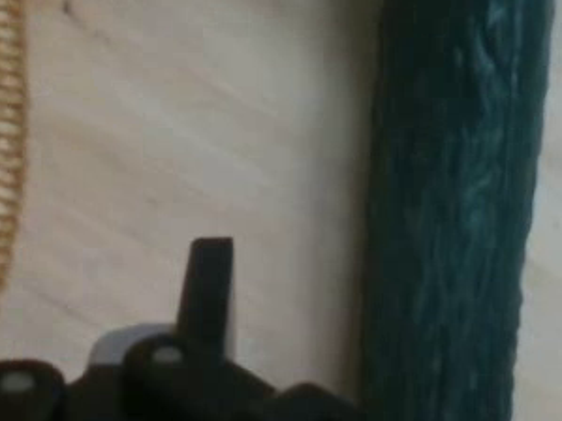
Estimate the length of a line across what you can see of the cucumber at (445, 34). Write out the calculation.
True size ≈ 3.6 cm
Edge pixels: (383, 31), (548, 39)
Apparent size = √((548 - 383)² + (39 - 31)²) = 165 px
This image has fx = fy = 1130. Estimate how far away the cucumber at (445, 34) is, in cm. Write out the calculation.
Depth = focal length × true size / apparent size = 1130 × 3.6 / 165 = 24.7 cm
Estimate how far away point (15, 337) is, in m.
0.270
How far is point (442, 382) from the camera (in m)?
0.241
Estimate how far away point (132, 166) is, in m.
0.273
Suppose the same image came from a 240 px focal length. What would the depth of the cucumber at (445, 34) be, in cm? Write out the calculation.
Depth = focal length × true size / apparent size = 240 × 3.6 / 165 = 5.2 cm
